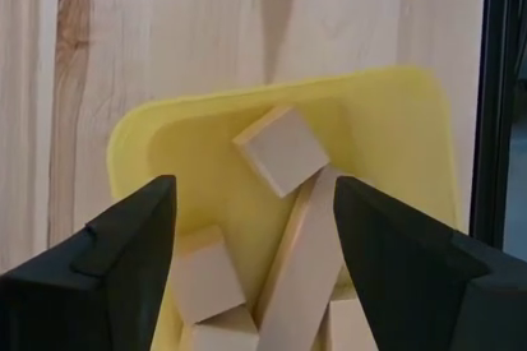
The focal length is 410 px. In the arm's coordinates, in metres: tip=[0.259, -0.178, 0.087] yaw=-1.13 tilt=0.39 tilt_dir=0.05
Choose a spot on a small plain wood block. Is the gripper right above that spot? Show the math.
Small plain wood block: pixel (226, 332)
Spot straight below the gripper: (216, 165)
Offset right in the image ≈ 0.000 m
Offset up in the image ≈ -0.070 m
Image right, in the arm's axes = (cos(yaw), sin(yaw)) = (cos(-1.13), sin(-1.13)) = (0.427, -0.904)
Image up, in the arm's axes = (-sin(yaw), cos(yaw)) = (0.904, 0.427)
Move = offset right * image right + offset up * image up = 0.000 * (0.427, -0.904) + (-0.070) * (0.904, 0.427) = (-0.063, -0.030) m
Goal = tip + move = (0.259, -0.178) + (-0.063, -0.030) = (0.196, -0.208) m
Distance to move = sqrt((-0.063)^2 + (-0.030)^2) = 0.070 m
Lined up (within 0.02 m)? 0.070 >= 0.02, so no
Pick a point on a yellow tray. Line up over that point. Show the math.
Yellow tray: pixel (377, 144)
Spot straight below the gripper: (216, 165)
Offset right in the image ≈ 0.076 m
Offset up in the image ≈ 0.009 m
Image right, in the arm's axes = (cos(yaw), sin(yaw)) = (cos(-1.13), sin(-1.13)) = (0.427, -0.904)
Image up, in the arm's axes = (-sin(yaw), cos(yaw)) = (0.904, 0.427)
Move = offset right * image right + offset up * image up = 0.076 * (0.427, -0.904) + 0.009 * (0.904, 0.427) = (0.041, -0.065) m
Goal = tip + move = (0.259, -0.178) + (0.041, -0.065) = (0.300, -0.243) m
Distance to move = sqrt(0.041^2 + (-0.065)^2) = 0.077 m
Lined up already (within 0.02 m)? 0.077 >= 0.02, so no
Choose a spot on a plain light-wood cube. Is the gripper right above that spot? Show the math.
Plain light-wood cube: pixel (347, 331)
Spot straight below the gripper: (216, 165)
Offset right in the image ≈ 0.063 m
Offset up in the image ≈ -0.082 m
Image right, in the arm's axes = (cos(yaw), sin(yaw)) = (cos(-1.13), sin(-1.13)) = (0.427, -0.904)
Image up, in the arm's axes = (-sin(yaw), cos(yaw)) = (0.904, 0.427)
Move = offset right * image right + offset up * image up = 0.063 * (0.427, -0.904) + (-0.082) * (0.904, 0.427) = (-0.047, -0.092) m
Goal = tip + move = (0.259, -0.178) + (-0.047, -0.092) = (0.212, -0.270) m
Distance to move = sqrt((-0.047)^2 + (-0.092)^2) = 0.103 m
Lined up (within 0.02 m)? 0.103 >= 0.02, so no
